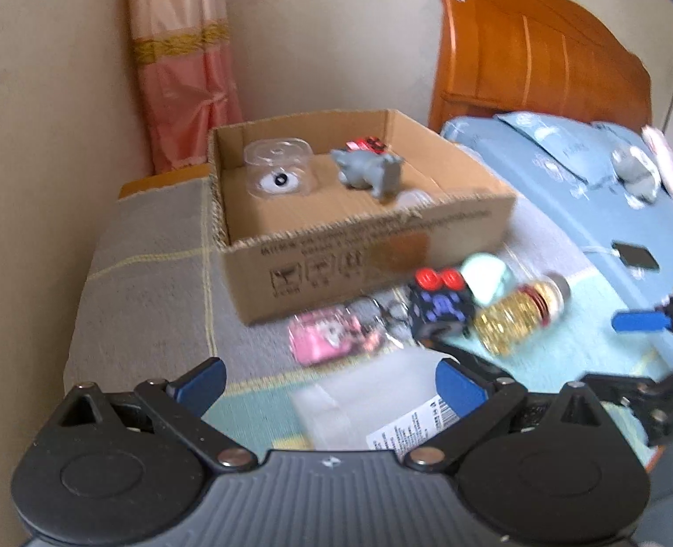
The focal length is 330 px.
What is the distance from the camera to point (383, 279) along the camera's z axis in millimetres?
257

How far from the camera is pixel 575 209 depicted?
24.43 inches

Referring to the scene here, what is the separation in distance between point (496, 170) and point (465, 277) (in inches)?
27.17

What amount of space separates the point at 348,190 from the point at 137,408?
0.306 meters

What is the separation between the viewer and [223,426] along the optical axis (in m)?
0.184

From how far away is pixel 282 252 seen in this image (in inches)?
7.86

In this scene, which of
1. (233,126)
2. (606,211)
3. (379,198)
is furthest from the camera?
(606,211)

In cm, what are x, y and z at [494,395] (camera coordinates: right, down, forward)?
(4.6, 3.5, 8.3)

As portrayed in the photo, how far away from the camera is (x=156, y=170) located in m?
0.724

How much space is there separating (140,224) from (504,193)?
0.379 m

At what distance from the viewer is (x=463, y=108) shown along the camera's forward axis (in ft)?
3.119

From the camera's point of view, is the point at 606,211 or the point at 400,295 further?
the point at 606,211

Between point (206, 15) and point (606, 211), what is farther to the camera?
point (606, 211)

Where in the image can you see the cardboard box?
[365, 248]

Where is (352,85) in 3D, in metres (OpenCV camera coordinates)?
(0.056, -0.651, 1.002)

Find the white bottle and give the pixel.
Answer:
[370, 410]

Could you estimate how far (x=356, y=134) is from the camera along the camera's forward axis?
0.422 metres

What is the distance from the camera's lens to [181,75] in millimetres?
556

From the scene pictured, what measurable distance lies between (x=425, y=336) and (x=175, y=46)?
704mm
